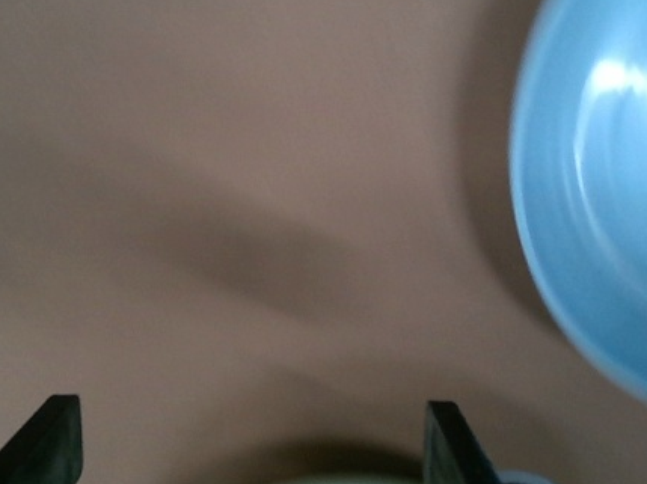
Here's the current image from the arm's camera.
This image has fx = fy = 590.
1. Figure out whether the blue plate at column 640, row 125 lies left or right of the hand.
right
